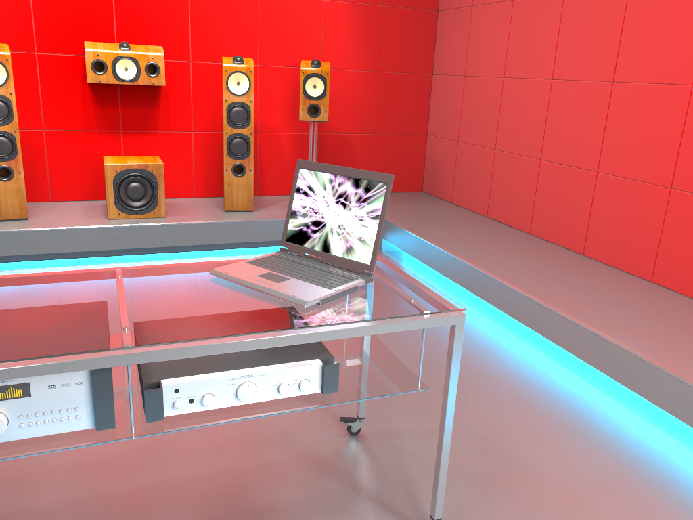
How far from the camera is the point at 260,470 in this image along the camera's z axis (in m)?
1.91

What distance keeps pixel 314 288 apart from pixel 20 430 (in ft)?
2.27

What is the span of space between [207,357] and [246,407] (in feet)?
0.48

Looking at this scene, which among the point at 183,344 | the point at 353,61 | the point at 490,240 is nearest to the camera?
the point at 183,344

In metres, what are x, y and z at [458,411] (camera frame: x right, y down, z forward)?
(0.43, 0.58, 2.31)

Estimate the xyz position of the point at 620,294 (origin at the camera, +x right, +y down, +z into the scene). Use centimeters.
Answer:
(135, 17, 296)

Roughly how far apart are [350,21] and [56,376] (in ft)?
13.5

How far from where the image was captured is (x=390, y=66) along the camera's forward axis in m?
4.91

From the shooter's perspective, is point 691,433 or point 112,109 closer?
point 691,433

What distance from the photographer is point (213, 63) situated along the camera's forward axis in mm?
4397

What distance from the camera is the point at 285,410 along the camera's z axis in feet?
4.49

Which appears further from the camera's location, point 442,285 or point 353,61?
point 353,61

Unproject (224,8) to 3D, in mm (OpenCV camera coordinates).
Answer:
(-879, -1808, 4317)

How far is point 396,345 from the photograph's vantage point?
285 centimetres

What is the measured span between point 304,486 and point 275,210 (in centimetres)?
273

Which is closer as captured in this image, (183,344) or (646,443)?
(183,344)

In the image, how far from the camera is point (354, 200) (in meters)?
1.63

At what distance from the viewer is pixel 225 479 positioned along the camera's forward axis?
1862 millimetres

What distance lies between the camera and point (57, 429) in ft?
3.98

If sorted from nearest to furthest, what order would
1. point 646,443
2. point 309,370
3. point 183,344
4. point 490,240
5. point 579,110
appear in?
point 183,344, point 309,370, point 646,443, point 579,110, point 490,240

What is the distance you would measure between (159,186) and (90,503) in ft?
8.29

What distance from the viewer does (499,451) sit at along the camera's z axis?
2073 millimetres

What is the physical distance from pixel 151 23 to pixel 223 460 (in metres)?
3.33
